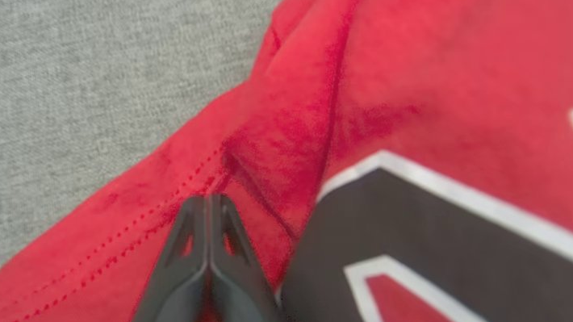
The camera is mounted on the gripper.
Is point <278, 195> less than 0.16 m out from the lens? (Y/N)
Answer: Y
Could you work out the distance between point <150, 184> and point <215, 67>? Round it.
Answer: roughly 0.04 m
Tell me how far into the scene point <150, 184> sits, measured from the camera. Round it.
Answer: roughly 0.09 m
distance point <278, 195> and point <42, 93>
Round it.
Answer: roughly 0.07 m
please estimate depth for point <103, 104>
Round it.
Answer: roughly 0.10 m
